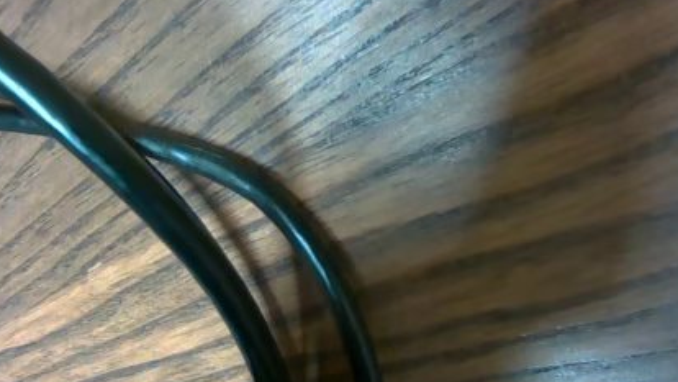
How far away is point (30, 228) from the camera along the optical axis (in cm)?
10.7

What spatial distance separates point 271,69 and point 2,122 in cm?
5.4

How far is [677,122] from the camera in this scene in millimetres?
69

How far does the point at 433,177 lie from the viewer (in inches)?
3.14

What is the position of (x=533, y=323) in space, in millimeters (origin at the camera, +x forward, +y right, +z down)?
(82, 30, 20)

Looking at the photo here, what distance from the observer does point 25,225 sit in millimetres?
107

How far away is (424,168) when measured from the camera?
80 mm

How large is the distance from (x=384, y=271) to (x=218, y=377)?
1.75 inches

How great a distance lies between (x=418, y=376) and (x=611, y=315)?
32mm

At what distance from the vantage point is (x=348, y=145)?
8.2 cm

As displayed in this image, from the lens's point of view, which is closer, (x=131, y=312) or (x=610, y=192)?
(x=610, y=192)

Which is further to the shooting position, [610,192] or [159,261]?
[159,261]

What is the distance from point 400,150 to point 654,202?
0.034 metres

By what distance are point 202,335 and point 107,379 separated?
0.105 ft

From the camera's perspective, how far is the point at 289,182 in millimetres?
87

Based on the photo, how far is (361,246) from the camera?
3.41 inches

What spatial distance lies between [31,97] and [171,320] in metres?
0.052

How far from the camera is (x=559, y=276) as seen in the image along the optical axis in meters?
0.079

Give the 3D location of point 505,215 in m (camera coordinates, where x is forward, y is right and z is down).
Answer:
(0.078, 0.024, 0.004)

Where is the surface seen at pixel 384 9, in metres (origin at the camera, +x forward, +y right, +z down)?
(0.074, 0.006, -0.025)

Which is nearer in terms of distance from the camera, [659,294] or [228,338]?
[659,294]
